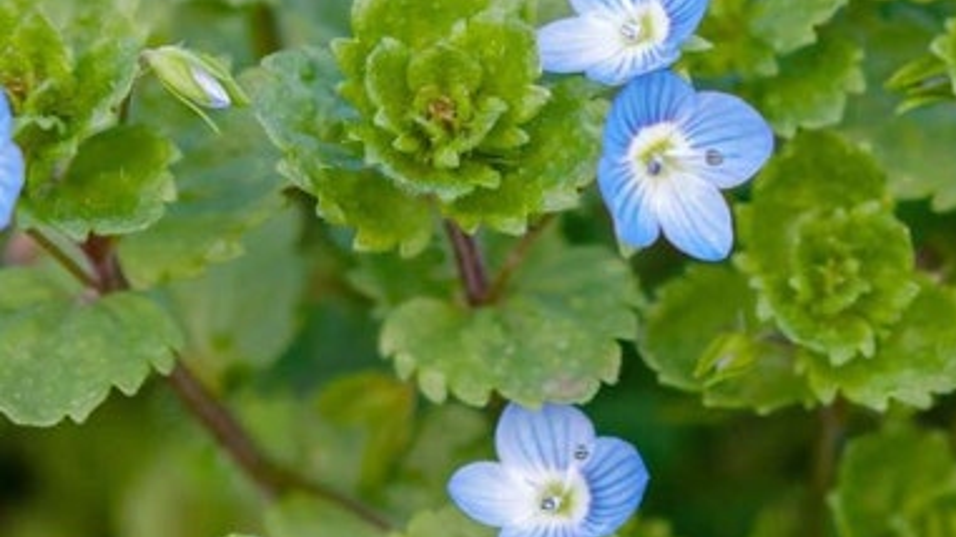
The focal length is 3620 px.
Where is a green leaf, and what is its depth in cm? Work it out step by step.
Pixel: (523, 332)
Endpoints: (395, 367), (638, 302)
Span in the image = sqrt((638 - 395)^2 + (367 - 302)^2) = 252 px
Actual span: about 1.3 cm
Distance = focal length * actual span / span in the image = 3620 * 1.3 / 252 = 18.7 cm
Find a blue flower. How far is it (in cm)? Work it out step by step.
Pixel: (550, 485)
Endpoints: (450, 498), (646, 473)
Span in the image = sqrt((646 - 450)^2 + (498 - 473)^2) = 198 px
Actual span: about 1.0 cm
Distance = focal length * actual span / span in the image = 3620 * 1.0 / 198 = 18.3 cm
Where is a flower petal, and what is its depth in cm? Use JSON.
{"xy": [613, 485], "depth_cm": 19.0}
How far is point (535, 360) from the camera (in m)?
0.191
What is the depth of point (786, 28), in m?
0.196
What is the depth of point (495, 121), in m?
0.186
